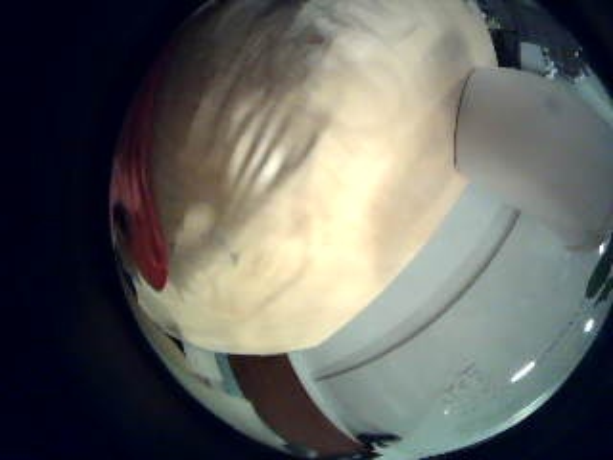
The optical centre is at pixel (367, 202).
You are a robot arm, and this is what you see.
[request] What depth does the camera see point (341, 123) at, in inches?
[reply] ~2.8in
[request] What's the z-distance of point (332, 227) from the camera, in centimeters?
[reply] ~10.6cm
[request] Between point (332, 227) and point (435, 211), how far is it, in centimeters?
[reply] ~16.1cm
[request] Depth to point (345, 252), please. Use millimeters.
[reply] ~130mm
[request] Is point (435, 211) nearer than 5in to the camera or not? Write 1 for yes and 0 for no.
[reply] 0
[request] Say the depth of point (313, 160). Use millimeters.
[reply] ~74mm
